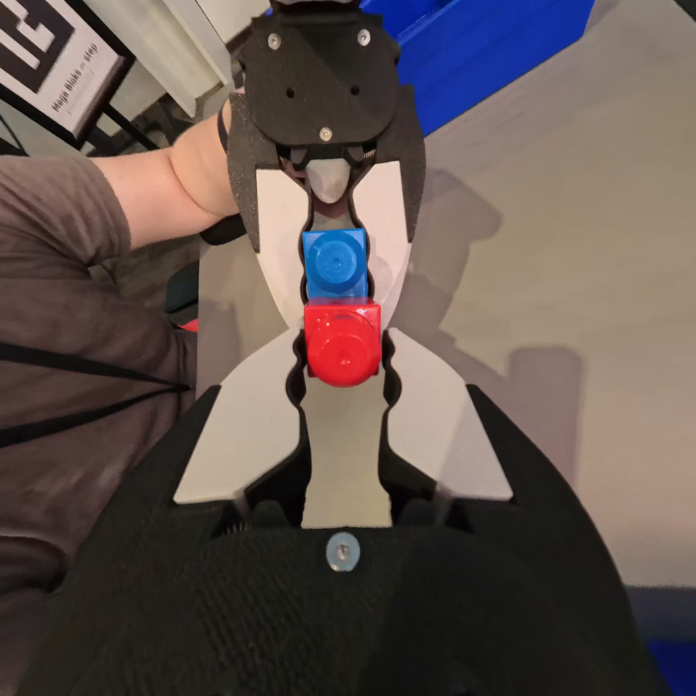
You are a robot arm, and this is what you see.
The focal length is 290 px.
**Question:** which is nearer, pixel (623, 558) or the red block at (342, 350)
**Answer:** The red block at (342, 350)

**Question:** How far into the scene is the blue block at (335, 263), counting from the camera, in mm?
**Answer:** 131 millimeters

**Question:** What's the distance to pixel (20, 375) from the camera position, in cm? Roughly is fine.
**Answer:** 28 centimeters

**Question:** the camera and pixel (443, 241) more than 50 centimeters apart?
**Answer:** Nope

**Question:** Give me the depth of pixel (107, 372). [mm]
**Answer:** 333 millimeters

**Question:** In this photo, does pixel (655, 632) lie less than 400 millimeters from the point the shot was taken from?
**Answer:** Yep

